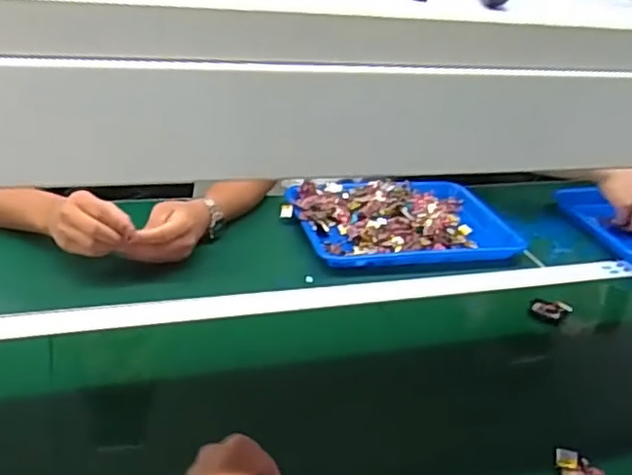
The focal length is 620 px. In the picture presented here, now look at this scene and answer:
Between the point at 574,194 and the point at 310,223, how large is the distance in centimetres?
48.8

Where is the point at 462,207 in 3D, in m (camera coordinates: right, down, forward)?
(0.245, -0.041, 1.082)

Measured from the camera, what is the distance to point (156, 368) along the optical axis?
115.1 centimetres

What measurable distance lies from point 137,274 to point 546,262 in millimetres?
615

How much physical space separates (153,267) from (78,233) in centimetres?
14.2

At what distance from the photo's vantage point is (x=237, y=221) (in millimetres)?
974

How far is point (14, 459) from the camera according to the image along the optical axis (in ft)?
3.101

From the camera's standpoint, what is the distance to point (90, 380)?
1.124 m

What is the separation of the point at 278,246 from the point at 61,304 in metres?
0.314

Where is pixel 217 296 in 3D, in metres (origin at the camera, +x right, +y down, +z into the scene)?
(-0.136, 0.084, 0.836)

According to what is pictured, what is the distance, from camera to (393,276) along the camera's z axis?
2.861 ft

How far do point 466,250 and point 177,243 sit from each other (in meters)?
0.430

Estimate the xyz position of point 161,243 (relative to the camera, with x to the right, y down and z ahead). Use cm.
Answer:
(-19.7, 1.3, 79.0)

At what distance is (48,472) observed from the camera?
0.976m

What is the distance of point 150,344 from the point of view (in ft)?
3.773

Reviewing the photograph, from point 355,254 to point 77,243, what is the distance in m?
0.373

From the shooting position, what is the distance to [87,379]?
112.4 centimetres

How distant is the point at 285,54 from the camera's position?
0.247 meters
